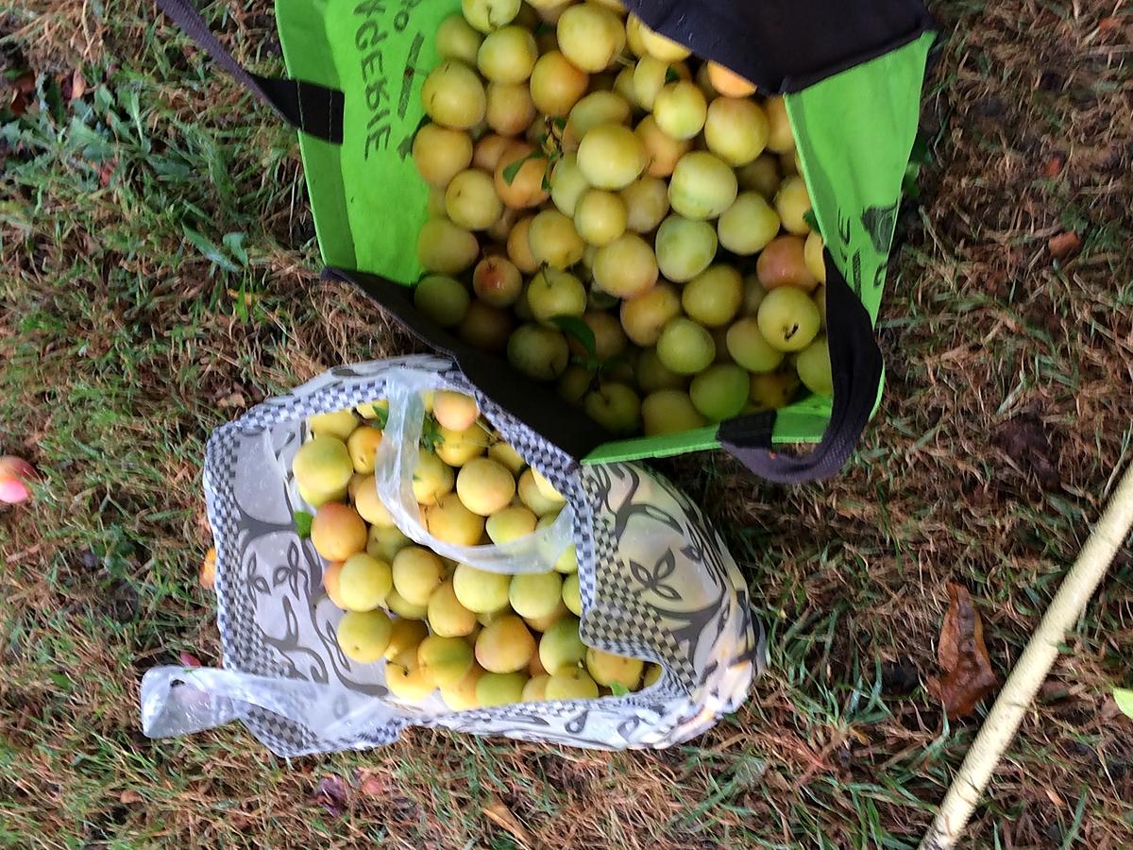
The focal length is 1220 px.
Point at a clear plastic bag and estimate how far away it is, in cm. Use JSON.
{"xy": [350, 701], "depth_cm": 78.7}
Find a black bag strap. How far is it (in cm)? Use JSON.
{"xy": [845, 401], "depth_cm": 56.8}
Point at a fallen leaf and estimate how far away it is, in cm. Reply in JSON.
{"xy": [962, 657], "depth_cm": 78.6}
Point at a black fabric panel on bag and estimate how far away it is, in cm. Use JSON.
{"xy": [488, 370], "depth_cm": 67.5}
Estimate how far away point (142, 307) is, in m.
0.915
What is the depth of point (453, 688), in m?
0.739
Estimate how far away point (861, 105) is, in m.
0.664
